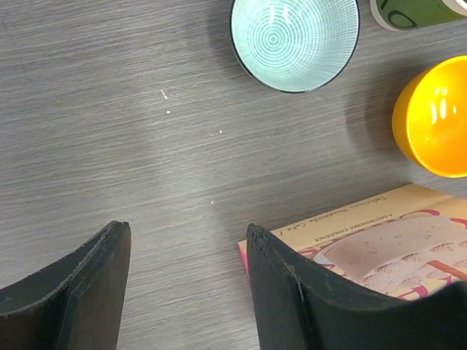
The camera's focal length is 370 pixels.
the teal bowl at (294, 19) left-right relation to gripper - right
hand lateral shift for the yellow bowl at (442, 110) - right: 25.9 cm
